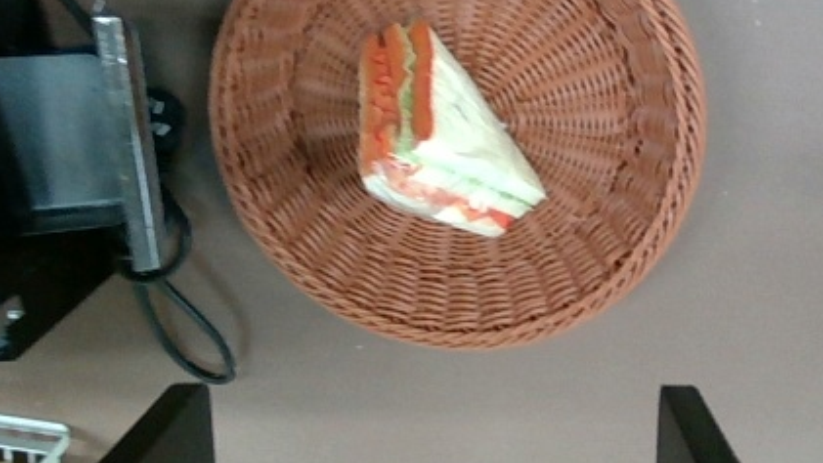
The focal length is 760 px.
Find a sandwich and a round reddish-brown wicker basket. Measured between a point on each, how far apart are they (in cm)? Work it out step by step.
Sandwich: pixel (438, 157), depth ≈ 37.9 cm
Round reddish-brown wicker basket: pixel (563, 26), depth ≈ 46.3 cm
Difference in the image plane ≈ 10.6 cm
Depth difference = 46.3 - 37.9 = 8.4 cm
Total distance = sqrt(difference in the image plane^2 + depth difference^2) = sqrt(10.6^2 + 8.4^2) = 13.5 cm
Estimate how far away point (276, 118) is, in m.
0.49
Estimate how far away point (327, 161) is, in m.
0.51
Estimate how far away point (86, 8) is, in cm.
49.3
